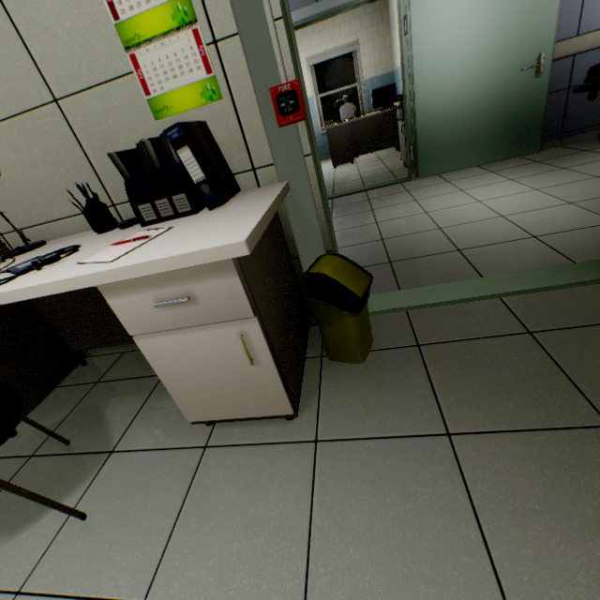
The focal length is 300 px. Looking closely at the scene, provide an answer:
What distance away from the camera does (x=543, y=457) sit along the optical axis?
0.97 metres

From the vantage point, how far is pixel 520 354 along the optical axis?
132 centimetres

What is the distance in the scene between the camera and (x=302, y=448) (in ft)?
3.95

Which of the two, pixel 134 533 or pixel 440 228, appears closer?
pixel 134 533

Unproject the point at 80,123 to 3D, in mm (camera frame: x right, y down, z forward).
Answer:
(-1048, -842, 1430)

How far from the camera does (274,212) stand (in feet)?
3.65

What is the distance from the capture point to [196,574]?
93cm

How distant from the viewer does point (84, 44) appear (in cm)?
126

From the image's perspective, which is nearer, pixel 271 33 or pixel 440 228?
pixel 271 33

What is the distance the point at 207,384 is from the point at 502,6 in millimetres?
4703

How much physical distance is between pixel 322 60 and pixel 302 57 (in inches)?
20.2

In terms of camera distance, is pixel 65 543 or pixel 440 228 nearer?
pixel 65 543

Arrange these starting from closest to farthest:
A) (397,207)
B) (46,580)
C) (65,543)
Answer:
(46,580) → (65,543) → (397,207)

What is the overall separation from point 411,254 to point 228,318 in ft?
5.99

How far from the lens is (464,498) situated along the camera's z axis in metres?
0.93

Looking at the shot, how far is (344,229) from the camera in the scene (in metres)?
3.29

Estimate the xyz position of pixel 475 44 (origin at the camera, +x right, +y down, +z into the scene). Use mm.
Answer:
(1975, -2871, 3371)

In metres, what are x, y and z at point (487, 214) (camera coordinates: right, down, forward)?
(1.67, -0.77, 2.68)

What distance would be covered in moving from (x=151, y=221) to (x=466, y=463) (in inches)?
61.6

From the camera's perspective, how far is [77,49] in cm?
128

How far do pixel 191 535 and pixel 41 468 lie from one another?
98 cm

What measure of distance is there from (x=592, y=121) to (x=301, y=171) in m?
4.63

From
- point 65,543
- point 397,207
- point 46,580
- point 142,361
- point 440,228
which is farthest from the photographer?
point 397,207
